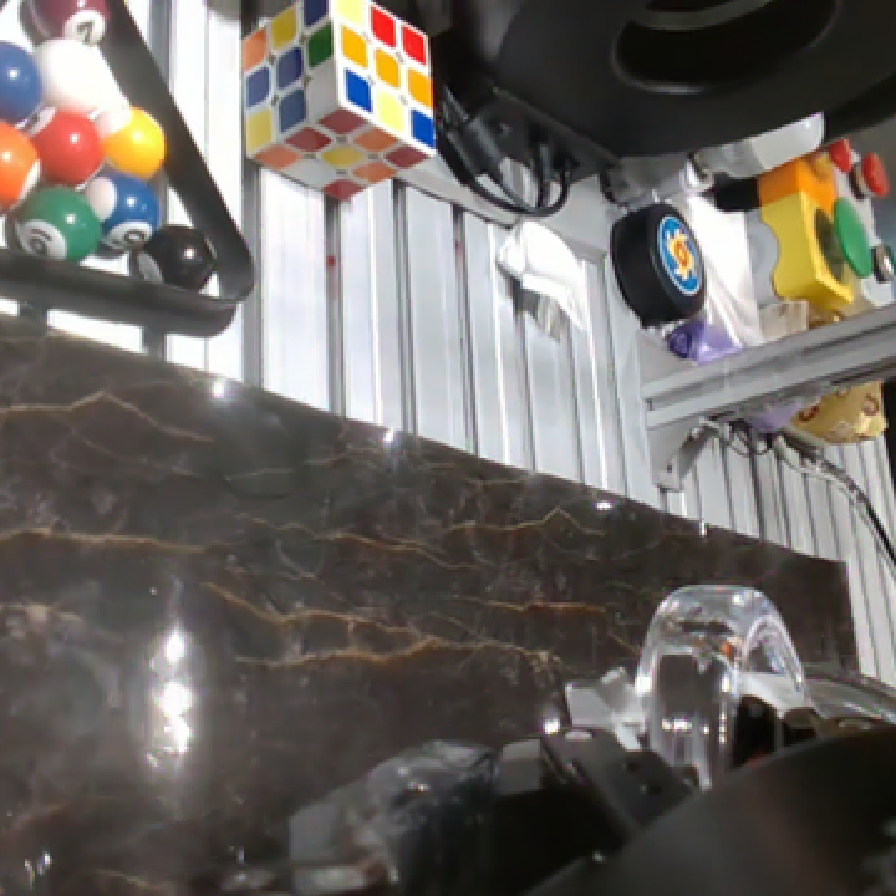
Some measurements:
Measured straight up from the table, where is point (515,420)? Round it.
Approximately 0 cm
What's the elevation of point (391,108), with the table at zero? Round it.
Approximately 5 cm
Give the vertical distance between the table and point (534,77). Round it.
Approximately 6 cm
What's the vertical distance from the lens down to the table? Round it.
Approximately 31 cm
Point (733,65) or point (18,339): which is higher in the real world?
Point (733,65)
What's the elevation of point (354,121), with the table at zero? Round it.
Approximately 5 cm
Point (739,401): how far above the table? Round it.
Approximately 6 cm
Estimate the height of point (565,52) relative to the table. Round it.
Approximately 8 cm
